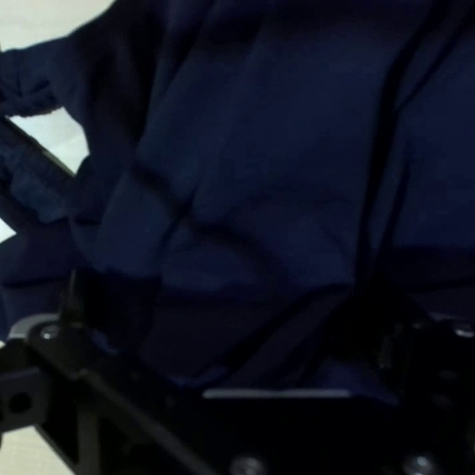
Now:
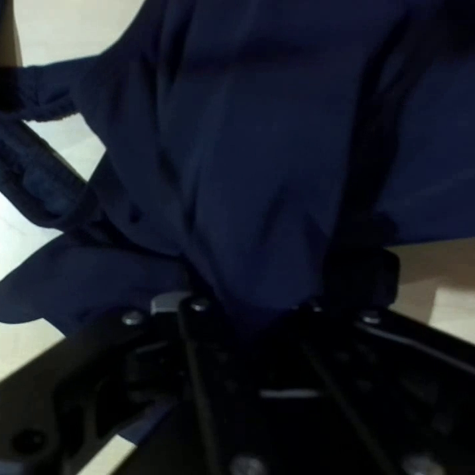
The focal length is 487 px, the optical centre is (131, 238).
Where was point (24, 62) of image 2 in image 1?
[1, 46]
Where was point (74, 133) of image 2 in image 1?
[65, 128]
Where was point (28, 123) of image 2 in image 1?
[12, 119]
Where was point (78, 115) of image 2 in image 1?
[65, 106]
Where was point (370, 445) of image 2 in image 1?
on the gripper
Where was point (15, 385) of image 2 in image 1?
on the gripper
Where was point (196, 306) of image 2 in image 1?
on the gripper
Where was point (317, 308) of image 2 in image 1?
on the gripper
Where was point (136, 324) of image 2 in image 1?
on the gripper
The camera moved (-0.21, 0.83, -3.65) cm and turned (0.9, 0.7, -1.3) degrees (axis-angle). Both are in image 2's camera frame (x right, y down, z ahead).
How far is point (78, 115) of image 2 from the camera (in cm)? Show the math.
Match in image 1: (65, 106)
Lens distortion: small
Without the rotation = (65, 106) rotated by (-0.9, -0.7, 1.3) degrees = (62, 112)
Shift in x = 62 - 78 = -16 px
Pixels from centre = 62 - 131 = -69 px
Depth = (focal length × move right - pixels from centre × move ahead) / shift = (487 × (-0.21) - (-69) × (-3.65)) / (-16) = (-102.27 - 251.85) / (-16) = -354.12 / (-16) = 22.1 cm
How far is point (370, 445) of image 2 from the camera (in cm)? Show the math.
Match in image 1: it moves with the camera, so can't triangulate
Depth by eye ≈ 7.5 cm
